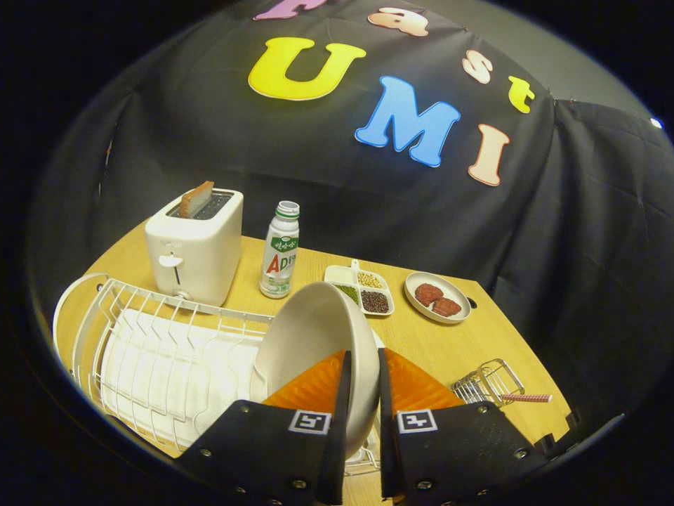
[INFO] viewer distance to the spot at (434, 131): 65 cm
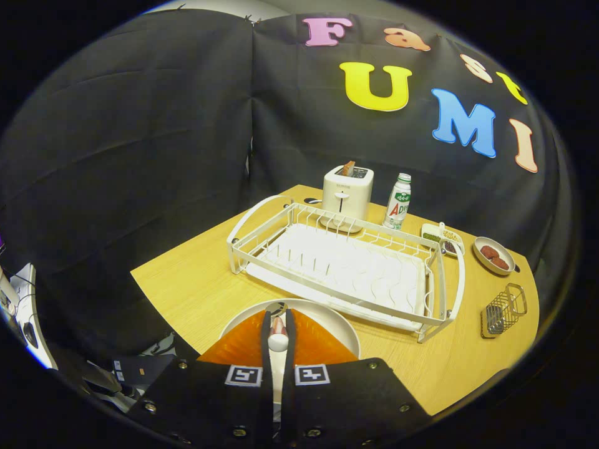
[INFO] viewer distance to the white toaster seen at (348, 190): 50 cm
